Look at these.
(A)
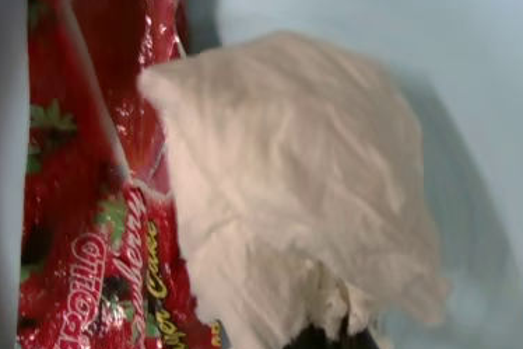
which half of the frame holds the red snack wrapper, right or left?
left
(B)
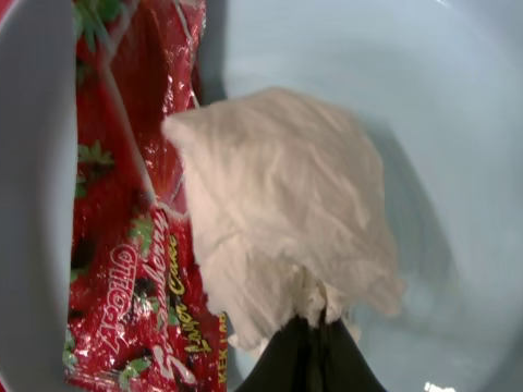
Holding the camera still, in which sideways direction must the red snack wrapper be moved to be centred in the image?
right
